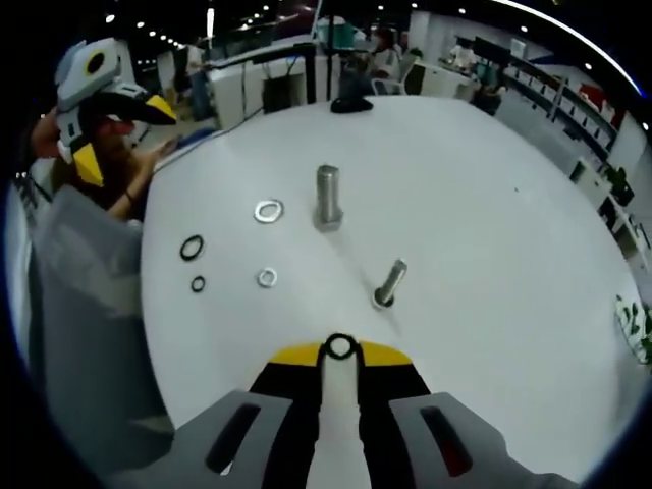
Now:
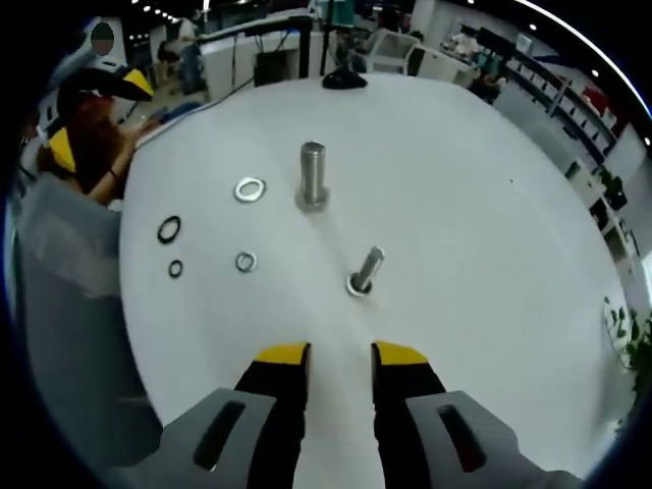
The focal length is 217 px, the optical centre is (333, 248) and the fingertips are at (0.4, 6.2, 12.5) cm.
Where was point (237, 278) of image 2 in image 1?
[259, 293]
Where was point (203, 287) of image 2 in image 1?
[225, 302]
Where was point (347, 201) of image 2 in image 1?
[361, 218]
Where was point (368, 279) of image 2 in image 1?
[391, 292]
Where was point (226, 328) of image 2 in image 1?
[248, 338]
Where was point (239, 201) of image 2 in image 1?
[259, 221]
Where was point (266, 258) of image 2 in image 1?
[286, 274]
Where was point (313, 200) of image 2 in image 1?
[328, 219]
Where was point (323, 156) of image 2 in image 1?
[337, 178]
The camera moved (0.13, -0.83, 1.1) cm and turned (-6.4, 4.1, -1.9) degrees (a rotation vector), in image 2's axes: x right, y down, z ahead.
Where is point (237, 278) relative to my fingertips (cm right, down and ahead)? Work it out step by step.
Match in image 1: (259, 293)
Lens distortion: small
Without the rotation = (259, 293) rotated by (6.4, -4.1, 1.9) degrees = (241, 266)
Shift in y = 266 - 278 = -12 px
Pixels from centre = 266 - 248 = 18 px
Depth = (focal length * move down - pixels from centre * move ahead) / shift = (217 * (-0.83) - 18 * 1.1) / (-12) = (-180.11 - 19.8) / (-12) = -199.91 / (-12) = 16.7 cm
Right of the camera ~ -8.0 cm
Down from the camera ~ 2.5 cm
Offset = (right, down, depth) - fingertips = (-8.0, 2.5, 16.7) - (0.4, 6.2, 12.5) = (-8.4, -3.7, 4.2) cm
Between the fingers? no
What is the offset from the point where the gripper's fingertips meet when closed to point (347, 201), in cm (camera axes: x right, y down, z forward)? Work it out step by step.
Match in image 1: (361, 218)
Lens distortion: small
Without the rotation = (361, 218) rotated by (6.4, -4.1, 1.9) degrees = (347, 194)
Shift in y = 194 - 201 = -7 px, too small to triangulate
Depth ~ 21.8 cm
Right of the camera ~ 1.5 cm
Down from the camera ~ -4.9 cm
Offset = (right, down, depth) - fingertips = (1.5, -4.9, 21.8) - (0.4, 6.2, 12.5) = (1.1, -11.1, 9.3) cm
Between the fingers? no
